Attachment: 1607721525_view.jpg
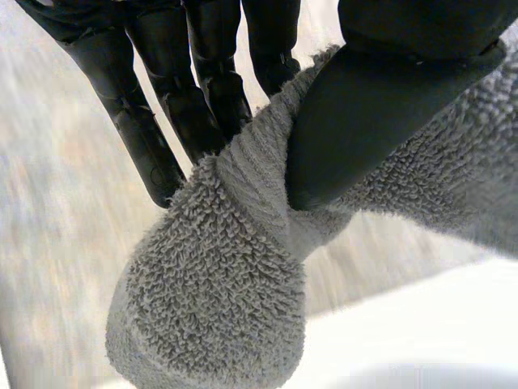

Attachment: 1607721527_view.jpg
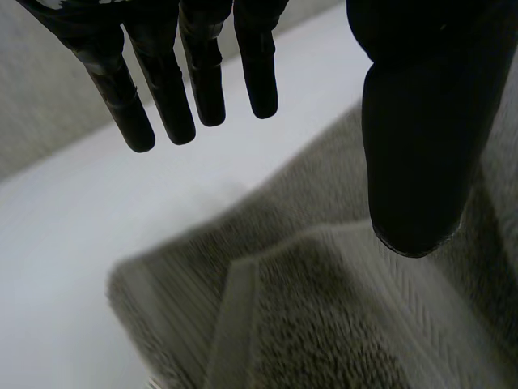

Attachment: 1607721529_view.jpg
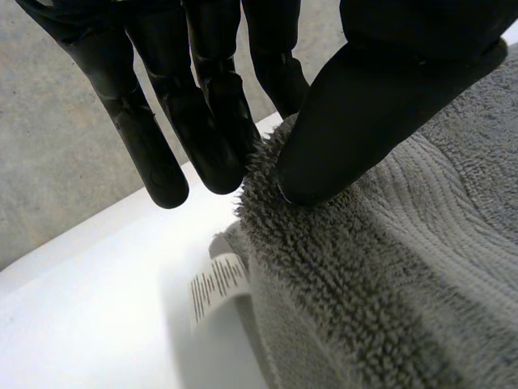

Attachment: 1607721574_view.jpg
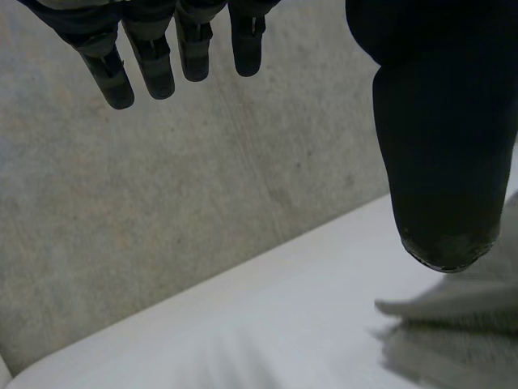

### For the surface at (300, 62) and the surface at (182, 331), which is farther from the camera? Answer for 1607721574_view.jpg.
The surface at (300, 62).

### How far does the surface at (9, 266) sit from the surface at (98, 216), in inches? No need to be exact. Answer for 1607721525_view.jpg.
6 inches.

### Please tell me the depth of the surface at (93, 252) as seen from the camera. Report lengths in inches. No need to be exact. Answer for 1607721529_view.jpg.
19 inches.

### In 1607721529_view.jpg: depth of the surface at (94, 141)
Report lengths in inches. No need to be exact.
23 inches.

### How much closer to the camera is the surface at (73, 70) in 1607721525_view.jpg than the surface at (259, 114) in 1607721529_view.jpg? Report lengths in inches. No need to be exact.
5 inches.

